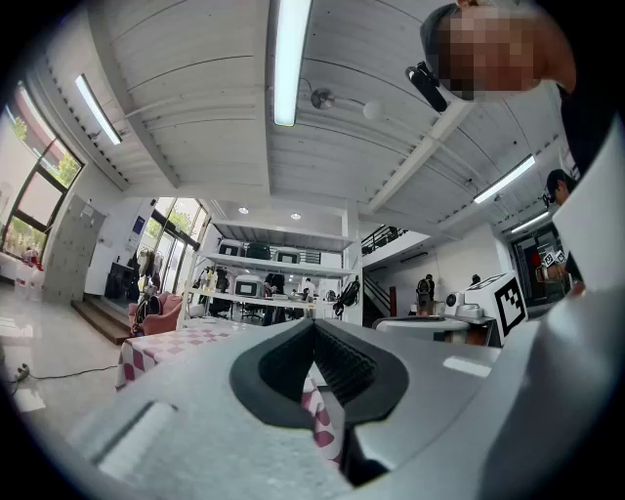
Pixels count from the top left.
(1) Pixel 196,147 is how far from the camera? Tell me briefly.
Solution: The camera depth at pixel 196,147 is 5.3 feet.
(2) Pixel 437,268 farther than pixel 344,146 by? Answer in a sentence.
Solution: In this image, pixel 437,268 is behind pixel 344,146 by roughly 6.8 feet.
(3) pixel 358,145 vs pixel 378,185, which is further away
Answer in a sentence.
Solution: Between pixel 358,145 and pixel 378,185, the more distant from the lens is pixel 378,185.
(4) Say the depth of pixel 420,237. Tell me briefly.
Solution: Pixel 420,237 sits 12.2 feet from the camera.
